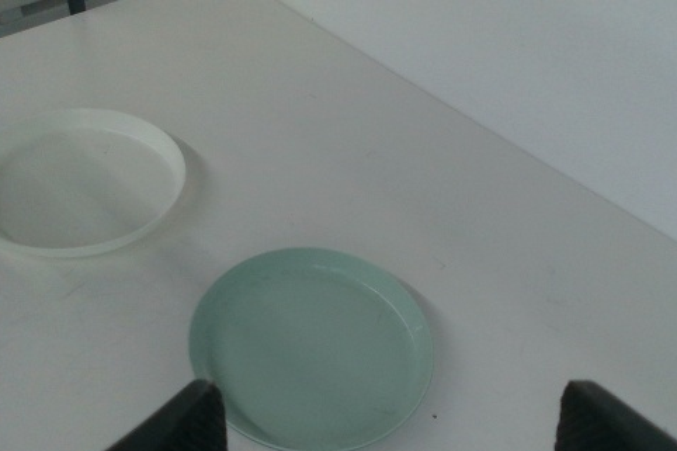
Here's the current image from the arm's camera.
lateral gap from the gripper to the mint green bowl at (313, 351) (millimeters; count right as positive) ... -47
